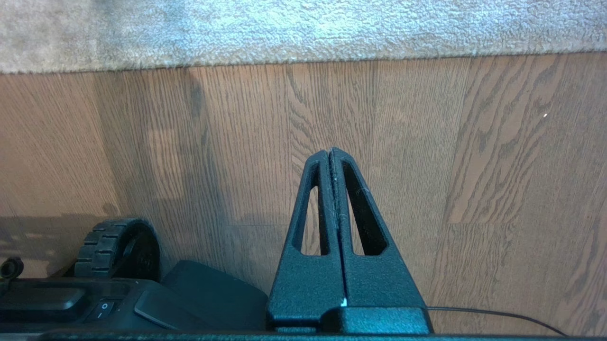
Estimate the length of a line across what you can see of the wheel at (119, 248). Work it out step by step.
Physical span ≈ 11.9 cm
Edge pixels: (81, 247), (158, 250)
Span in pixels = √((158 - 81)² + (250 - 247)²) = 77 px
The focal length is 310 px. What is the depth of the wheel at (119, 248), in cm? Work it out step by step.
Depth = focal length × physical span / span in pixels = 310 × 11.9 / 77 = 47.9 cm
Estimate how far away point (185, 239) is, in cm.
56.1
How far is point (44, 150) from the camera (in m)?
0.497
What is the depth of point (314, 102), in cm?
44.4
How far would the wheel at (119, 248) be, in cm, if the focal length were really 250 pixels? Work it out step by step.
Depth = focal length × physical span / span in pixels = 250 × 11.9 / 77 = 38.6 cm
